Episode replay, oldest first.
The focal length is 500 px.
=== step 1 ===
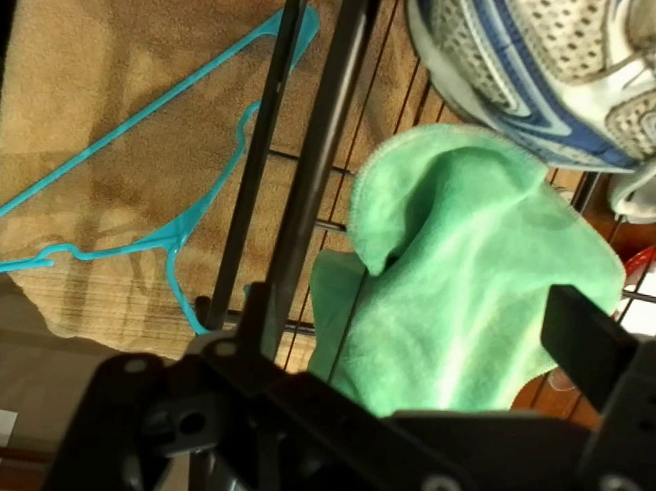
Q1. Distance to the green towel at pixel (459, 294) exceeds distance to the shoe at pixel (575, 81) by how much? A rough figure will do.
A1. 7 centimetres

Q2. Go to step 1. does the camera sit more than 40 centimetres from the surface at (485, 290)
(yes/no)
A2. no

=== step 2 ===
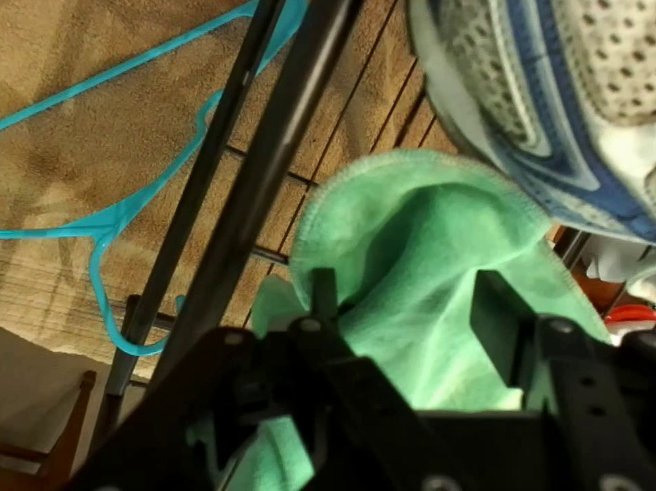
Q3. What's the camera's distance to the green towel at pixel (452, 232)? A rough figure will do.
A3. 16 centimetres

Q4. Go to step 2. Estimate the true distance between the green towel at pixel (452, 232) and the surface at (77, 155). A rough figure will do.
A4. 38 centimetres

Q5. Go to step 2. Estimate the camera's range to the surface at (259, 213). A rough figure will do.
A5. 16 centimetres

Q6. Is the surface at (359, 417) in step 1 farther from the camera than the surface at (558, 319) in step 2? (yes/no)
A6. no

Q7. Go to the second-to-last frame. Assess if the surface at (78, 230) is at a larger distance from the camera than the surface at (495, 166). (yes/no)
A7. yes

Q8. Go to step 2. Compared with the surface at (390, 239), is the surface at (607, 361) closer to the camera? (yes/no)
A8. yes

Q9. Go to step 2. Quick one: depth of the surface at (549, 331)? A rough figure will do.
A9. 12 centimetres

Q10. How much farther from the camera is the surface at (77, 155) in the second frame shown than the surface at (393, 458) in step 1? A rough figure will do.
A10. 36 centimetres

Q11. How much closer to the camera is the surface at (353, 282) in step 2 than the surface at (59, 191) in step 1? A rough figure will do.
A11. 31 centimetres

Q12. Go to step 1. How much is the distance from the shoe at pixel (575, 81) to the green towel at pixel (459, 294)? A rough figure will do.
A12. 11 centimetres

